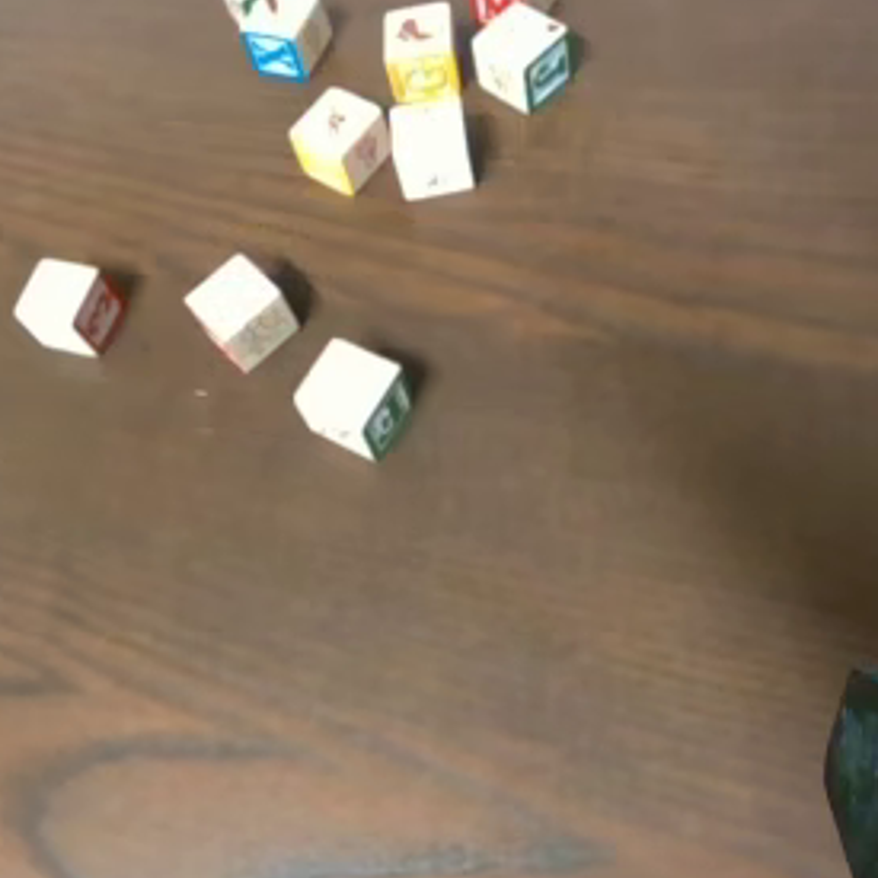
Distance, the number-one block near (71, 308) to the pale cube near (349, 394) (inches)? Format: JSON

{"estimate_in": 5}

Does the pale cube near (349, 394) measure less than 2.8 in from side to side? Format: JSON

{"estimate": true}

